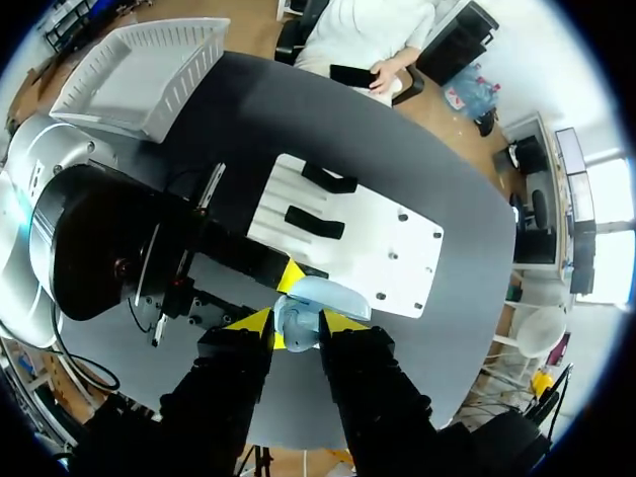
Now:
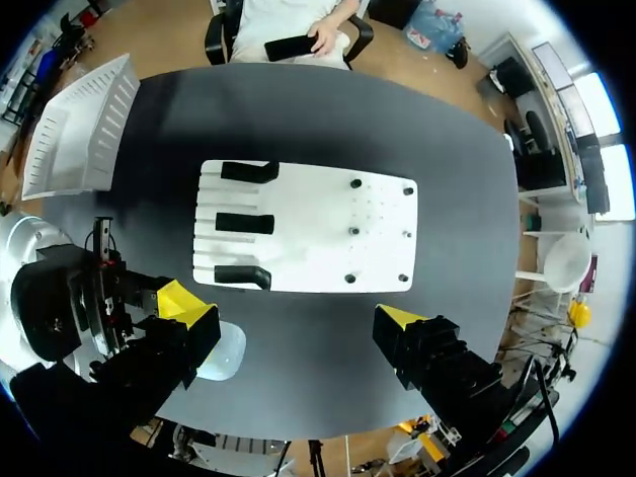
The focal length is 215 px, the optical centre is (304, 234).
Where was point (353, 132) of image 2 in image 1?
[407, 174]
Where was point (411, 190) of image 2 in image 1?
[439, 235]
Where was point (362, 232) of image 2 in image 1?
[398, 259]
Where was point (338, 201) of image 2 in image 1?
[387, 227]
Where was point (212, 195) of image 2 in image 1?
[282, 188]
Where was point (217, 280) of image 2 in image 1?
hidden
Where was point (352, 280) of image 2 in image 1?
[382, 297]
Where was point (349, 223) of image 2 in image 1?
[391, 249]
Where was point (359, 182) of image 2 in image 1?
[405, 217]
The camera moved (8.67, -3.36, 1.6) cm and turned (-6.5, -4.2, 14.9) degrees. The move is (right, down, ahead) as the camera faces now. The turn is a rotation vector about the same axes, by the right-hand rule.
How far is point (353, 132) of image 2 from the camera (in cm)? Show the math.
Match in image 1: (407, 174)
Lens distortion: too large to triangulate
Depth ≈ 27.3 cm
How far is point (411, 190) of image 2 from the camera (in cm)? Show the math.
Match in image 1: (439, 235)
Lens distortion: too large to triangulate
Depth ≈ 26.8 cm
